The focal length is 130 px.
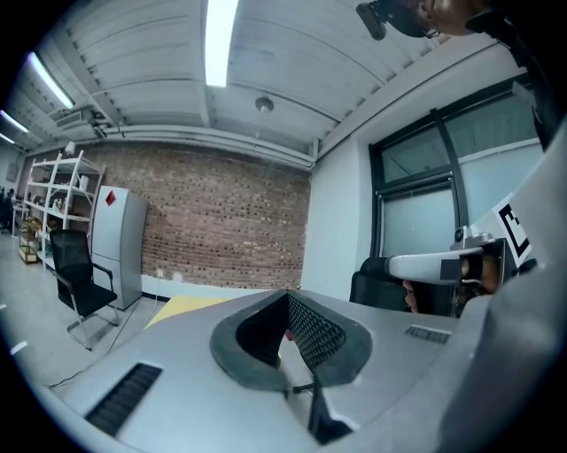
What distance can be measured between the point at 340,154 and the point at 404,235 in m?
1.34

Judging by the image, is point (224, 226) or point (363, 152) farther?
point (224, 226)

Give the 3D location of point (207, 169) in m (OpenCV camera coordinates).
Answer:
(-1.183, -0.859, 1.806)

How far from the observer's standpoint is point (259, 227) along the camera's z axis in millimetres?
2052

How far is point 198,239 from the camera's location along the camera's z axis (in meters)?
1.73

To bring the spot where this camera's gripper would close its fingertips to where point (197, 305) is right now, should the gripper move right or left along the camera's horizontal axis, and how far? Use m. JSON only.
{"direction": "left", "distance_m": 0.539}

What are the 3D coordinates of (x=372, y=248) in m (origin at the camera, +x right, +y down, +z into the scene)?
(0.981, 0.259, 1.332)

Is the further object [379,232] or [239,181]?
[239,181]

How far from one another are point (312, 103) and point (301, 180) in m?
1.26

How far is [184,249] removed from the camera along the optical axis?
1643 mm

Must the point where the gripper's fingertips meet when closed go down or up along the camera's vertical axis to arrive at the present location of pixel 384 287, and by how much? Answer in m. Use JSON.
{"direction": "down", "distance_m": 0.404}

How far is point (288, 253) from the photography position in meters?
2.20

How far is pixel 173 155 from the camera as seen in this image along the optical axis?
1603 mm

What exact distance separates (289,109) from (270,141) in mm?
688

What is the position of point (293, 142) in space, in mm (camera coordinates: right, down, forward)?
(154, -1447, 2101)

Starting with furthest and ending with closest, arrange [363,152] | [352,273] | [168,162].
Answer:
[168,162], [363,152], [352,273]

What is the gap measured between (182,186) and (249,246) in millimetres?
1365

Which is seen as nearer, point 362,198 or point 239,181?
point 362,198

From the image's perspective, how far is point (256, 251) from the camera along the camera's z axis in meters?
2.02

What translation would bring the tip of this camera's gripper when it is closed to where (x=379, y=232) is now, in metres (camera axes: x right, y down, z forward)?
(1.049, 0.026, 1.201)

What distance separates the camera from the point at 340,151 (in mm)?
1705

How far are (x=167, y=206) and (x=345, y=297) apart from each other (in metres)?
2.60

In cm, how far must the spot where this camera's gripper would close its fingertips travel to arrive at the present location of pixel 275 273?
212.7

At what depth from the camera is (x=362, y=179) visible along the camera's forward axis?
1.37 meters

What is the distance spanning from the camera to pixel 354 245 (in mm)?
1301

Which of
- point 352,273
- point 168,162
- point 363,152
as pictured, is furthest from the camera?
point 168,162

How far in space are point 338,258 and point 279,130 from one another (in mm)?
2061
